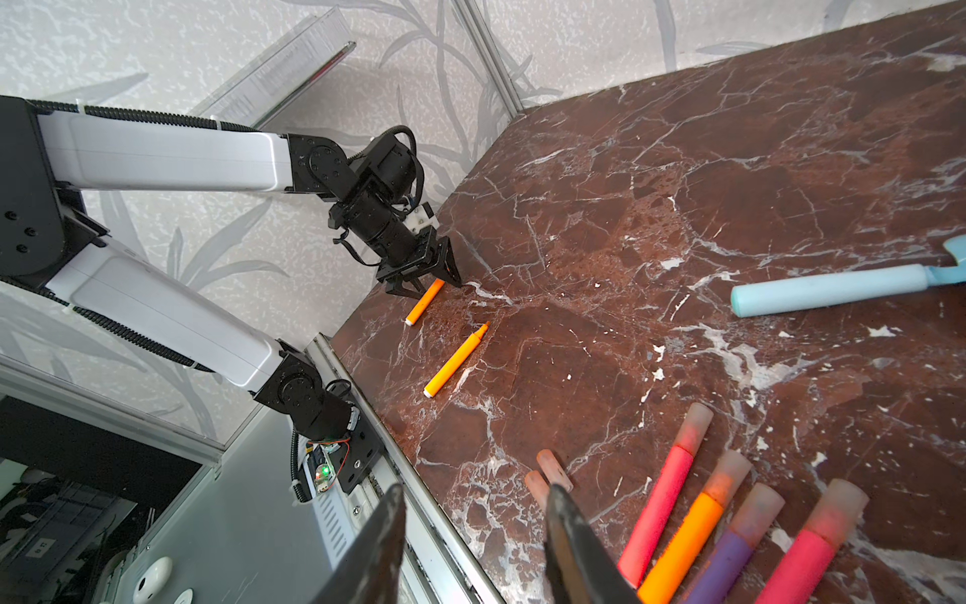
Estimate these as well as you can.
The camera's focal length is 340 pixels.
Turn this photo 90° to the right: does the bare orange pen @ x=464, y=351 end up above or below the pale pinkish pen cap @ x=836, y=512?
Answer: above
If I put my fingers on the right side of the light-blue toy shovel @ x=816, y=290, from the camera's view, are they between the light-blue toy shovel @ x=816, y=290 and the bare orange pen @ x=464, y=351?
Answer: no
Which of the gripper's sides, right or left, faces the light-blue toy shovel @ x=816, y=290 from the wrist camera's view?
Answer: right
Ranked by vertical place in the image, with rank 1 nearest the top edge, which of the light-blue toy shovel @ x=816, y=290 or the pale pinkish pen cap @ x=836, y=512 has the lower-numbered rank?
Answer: the light-blue toy shovel
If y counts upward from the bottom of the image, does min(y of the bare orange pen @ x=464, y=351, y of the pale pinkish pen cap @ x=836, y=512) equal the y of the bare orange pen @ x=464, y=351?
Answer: no
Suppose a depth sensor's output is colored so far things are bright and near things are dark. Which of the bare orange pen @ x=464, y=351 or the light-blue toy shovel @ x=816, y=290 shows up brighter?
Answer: the bare orange pen
